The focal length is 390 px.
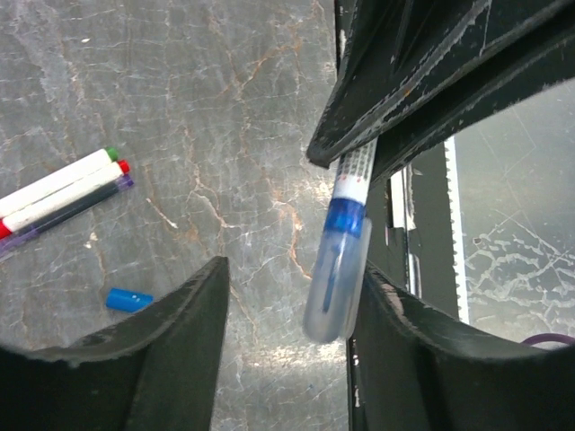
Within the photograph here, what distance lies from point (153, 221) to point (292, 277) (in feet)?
0.410

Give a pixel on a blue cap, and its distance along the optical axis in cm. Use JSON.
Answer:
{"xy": [128, 299], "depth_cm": 28.6}

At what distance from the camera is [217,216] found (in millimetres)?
327

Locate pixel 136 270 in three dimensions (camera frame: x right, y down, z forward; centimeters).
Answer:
(-11.8, 4.3, 30.3)

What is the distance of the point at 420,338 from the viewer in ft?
0.239

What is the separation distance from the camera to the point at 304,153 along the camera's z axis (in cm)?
35.9

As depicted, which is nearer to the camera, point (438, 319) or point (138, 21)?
point (438, 319)

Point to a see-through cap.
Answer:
(336,287)

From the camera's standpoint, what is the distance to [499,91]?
101 millimetres

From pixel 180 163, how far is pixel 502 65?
0.886 ft

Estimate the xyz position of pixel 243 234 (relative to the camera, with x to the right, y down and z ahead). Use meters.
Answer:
(-0.037, 0.016, 0.332)

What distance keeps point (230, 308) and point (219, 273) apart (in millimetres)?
202

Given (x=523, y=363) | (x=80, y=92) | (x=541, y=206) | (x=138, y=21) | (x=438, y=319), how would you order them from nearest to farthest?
(x=523, y=363)
(x=438, y=319)
(x=80, y=92)
(x=138, y=21)
(x=541, y=206)

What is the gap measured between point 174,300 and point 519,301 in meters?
0.413

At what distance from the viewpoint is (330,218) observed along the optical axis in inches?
4.66

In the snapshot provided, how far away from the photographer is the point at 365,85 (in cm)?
12.1

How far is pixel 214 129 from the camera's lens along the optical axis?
33.8 cm

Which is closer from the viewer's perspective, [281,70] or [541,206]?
[281,70]

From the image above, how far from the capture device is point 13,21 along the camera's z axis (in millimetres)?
304
